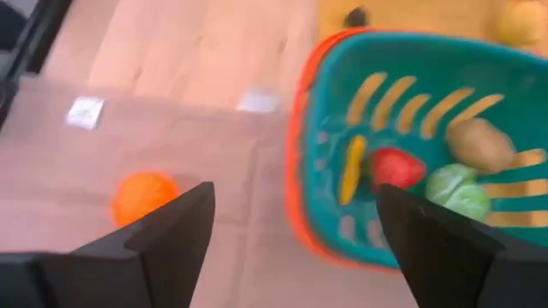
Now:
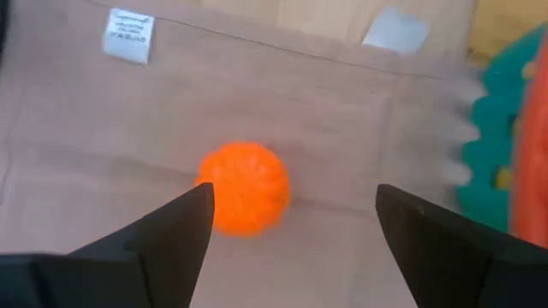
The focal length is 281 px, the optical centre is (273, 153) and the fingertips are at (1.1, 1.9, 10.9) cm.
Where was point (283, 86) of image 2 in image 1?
[185, 138]
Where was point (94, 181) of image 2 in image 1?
[46, 205]
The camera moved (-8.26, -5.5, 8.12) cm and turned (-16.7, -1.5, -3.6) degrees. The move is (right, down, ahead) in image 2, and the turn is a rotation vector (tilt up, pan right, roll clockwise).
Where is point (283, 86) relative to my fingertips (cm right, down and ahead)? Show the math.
In image 1: (185, 138)
Lens distortion: small
Corrected for the turn = (185, 138) rotated by (16.7, 1.5, 3.6) degrees = (192, 47)
Disparity in x = 192 − 283 = -91 px
Pixels from centre = 192 − 273 = -81 px
Depth = (focal length × move right − pixels from centre × move ahead) ÷ disparity = (281 × (-8.26) − (-81) × 8.12) ÷ (-91) = (-2321.06 − (-657.72)) ÷ (-91) = -1663.34 ÷ (-91) = 18.3 cm
Right of the camera = (x − centre x) × depth ÷ focal length = (283 − 273) × 18.3 ÷ 281 = 0.7 cm
Down from the camera = (y − centre y) × depth ÷ focal length = (86 − 153) × 18.3 ÷ 281 = -4.4 cm
From the fingertips = (right, down, depth) − fingertips = (0.7, -4.4, 18.3) − (1.1, 1.9, 10.9) = (-0.4, -6.3, 7.4) cm
Between the fingers? no
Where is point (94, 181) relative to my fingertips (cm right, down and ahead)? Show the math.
In image 1: (46, 205)
Lens distortion: small
Corrected for the turn = (46, 205) rotated by (16.7, 1.5, 3.6) degrees = (59, 108)
Disparity in y = 108 − 181 = -73 px
Pixels from centre = 108 − 153 = -45 px
Depth = (focal length × move down − pixels from centre × move ahead) ÷ disparity = (281 × (-5.5) − (-45) × 8.12) ÷ (-73) = (-1545.5 − (-365.4)) ÷ (-73) = -1180.1 ÷ (-73) = 16.2 cm
Right of the camera = (x − centre x) × depth ÷ focal length = (94 − 273) × 16.2 ÷ 281 = -10.3 cm
Down from the camera = (y − centre y) × depth ÷ focal length = (181 − 153) × 16.2 ÷ 281 = 1.6 cm
From the fingertips = (right, down, depth) − fingertips = (-10.3, 1.6, 16.2) − (1.1, 1.9, 10.9) = (-11.4, -0.3, 5.3) cm
Between the fingers? no
